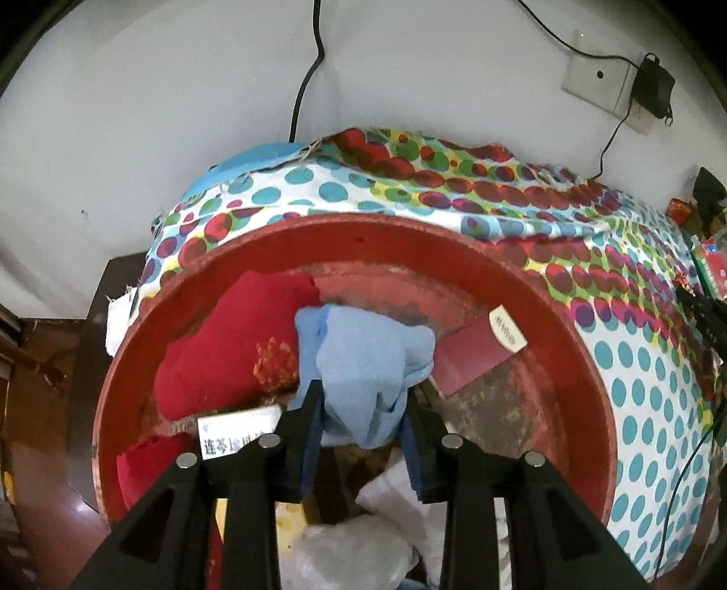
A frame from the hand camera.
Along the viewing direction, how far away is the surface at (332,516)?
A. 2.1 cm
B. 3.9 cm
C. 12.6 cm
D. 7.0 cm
C
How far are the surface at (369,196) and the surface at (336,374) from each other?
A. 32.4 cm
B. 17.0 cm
B
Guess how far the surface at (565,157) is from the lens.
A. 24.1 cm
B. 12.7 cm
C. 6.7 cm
A
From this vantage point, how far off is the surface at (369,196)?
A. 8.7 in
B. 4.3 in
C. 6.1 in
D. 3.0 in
A
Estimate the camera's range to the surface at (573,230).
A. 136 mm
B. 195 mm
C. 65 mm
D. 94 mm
B
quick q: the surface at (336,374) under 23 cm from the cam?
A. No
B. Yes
B
